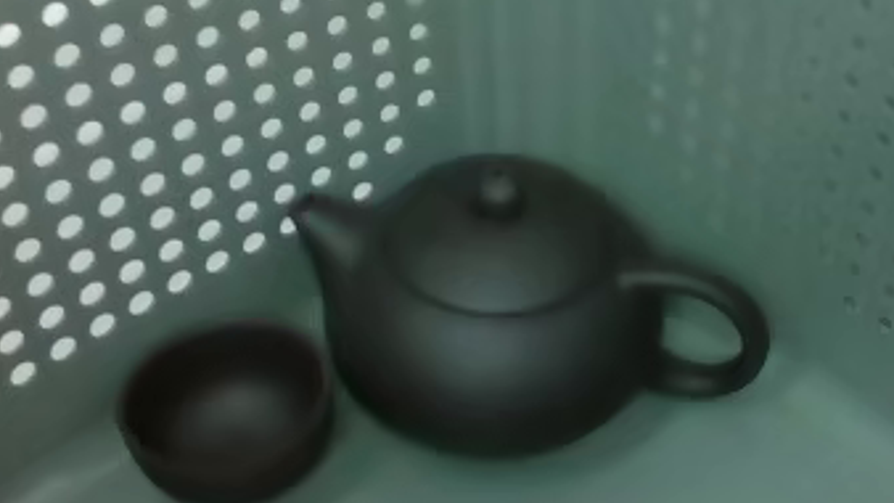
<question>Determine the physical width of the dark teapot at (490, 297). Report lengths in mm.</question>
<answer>87</answer>
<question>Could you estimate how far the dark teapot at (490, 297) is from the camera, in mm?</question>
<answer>383</answer>
